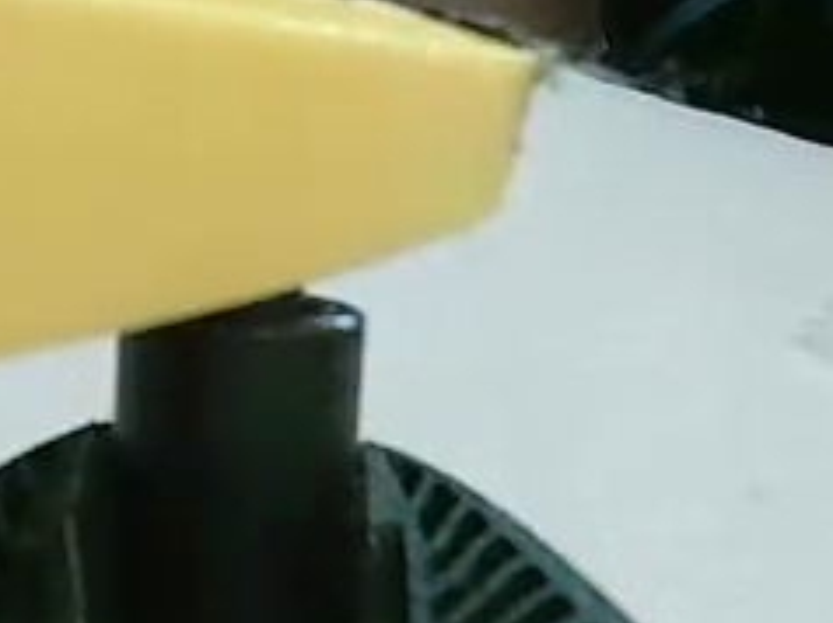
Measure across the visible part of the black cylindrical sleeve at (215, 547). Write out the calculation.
True size ≈ 2.0 cm
Edge pixels: (99, 547), (358, 547)
Size in the image = 358 - 99 = 259 px
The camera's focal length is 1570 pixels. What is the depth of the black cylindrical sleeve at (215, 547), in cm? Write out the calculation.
Depth = focal length × true size / size in the image = 1570 × 2.0 / 259 = 12.1 cm
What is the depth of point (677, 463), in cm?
33.7
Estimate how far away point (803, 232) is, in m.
0.418
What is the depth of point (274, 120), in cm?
10.2
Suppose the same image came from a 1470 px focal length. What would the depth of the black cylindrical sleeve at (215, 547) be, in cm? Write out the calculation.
Depth = focal length × true size / size in the image = 1470 × 2.0 / 259 = 11.4 cm
